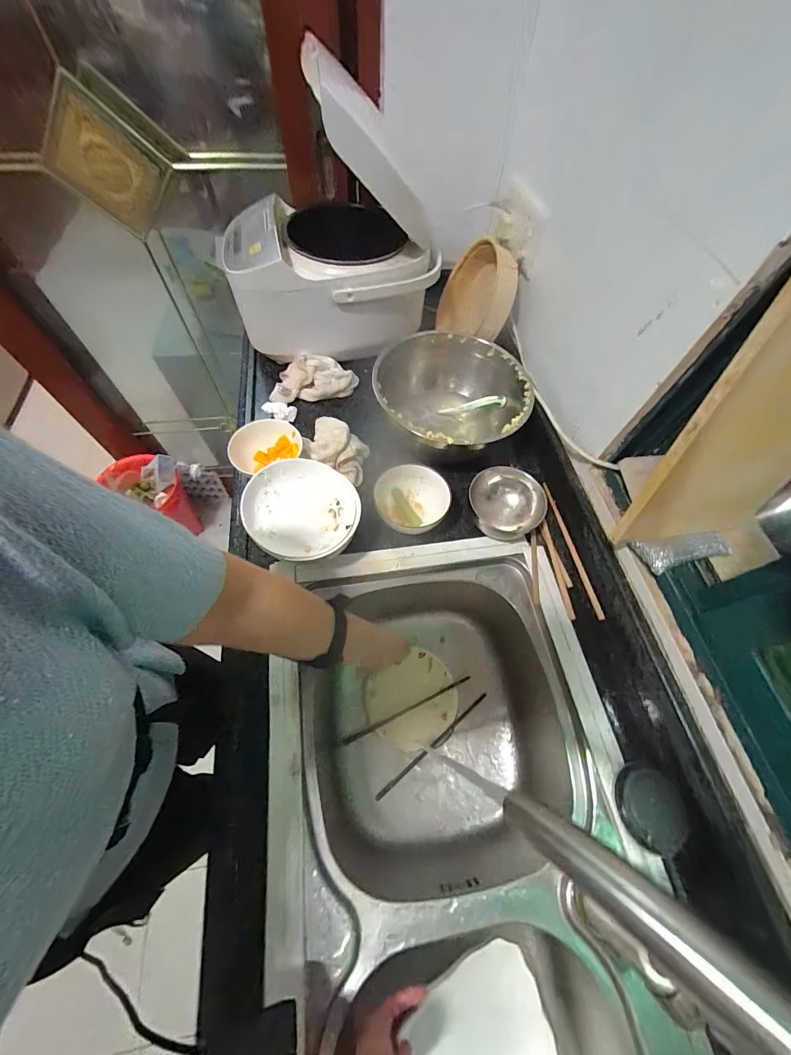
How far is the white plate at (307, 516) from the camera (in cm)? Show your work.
Endpoints: (239, 510), (361, 510)
Real span ≈ 16.8 cm
Span in the image = 361 - 239 = 122 px
Focal length ≈ 360 px
Depth = focal length * real span / span in the image = 360 * 16.8 / 122 = 49.6 cm
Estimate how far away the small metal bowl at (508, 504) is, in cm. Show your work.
Endpoints: (469, 503), (548, 503)
Real span ≈ 12.3 cm
Span in the image = 548 - 469 = 79 px
Depth = focal length * real span / span in the image = 360 * 12.3 / 79 = 56.1 cm
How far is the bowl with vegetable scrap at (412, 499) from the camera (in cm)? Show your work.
Endpoints: (373, 499), (451, 499)
Real span ≈ 12.2 cm
Span in the image = 451 - 373 = 78 px
Depth = focal length * real span / span in the image = 360 * 12.2 / 78 = 56.3 cm
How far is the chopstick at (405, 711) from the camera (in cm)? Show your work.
Endpoints: (339, 745), (470, 678)
Real span ≈ 24.9 cm
Span in the image = sqrt((470 - 339)^2 + (745 - 678)^2) = 147 px
Depth = focal length * real span / span in the image = 360 * 24.9 / 147 = 61.0 cm
